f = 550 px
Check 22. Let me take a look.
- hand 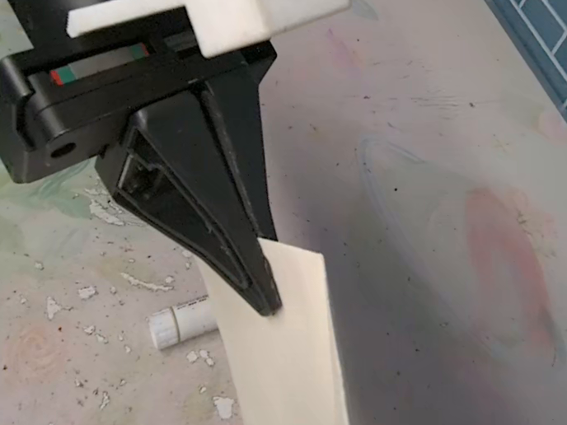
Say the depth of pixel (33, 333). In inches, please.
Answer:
16.7 inches.
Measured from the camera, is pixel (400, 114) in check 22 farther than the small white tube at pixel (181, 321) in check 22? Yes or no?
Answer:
Yes.
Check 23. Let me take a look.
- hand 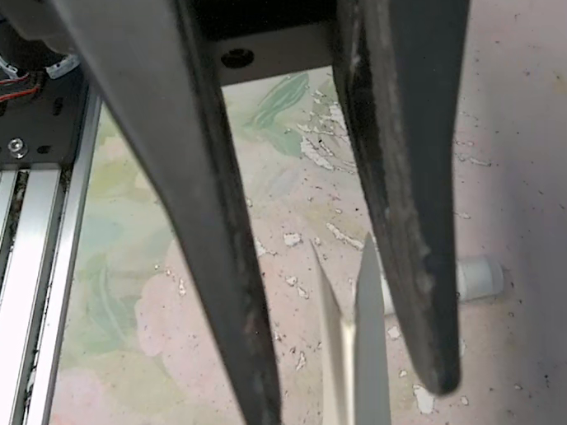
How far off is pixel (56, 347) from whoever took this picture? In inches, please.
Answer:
14.9 inches.
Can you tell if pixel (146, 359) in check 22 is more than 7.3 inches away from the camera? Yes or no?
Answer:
Yes.
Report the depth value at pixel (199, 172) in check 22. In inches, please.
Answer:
7.4 inches.
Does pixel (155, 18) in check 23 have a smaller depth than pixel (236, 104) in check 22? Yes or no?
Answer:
Yes.
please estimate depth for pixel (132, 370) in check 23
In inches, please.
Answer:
14.6 inches.
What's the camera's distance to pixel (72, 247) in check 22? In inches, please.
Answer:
18.2 inches.
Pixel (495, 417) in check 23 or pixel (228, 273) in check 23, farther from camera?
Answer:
Pixel (495, 417) in check 23.
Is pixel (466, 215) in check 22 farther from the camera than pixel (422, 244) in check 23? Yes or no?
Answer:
Yes.
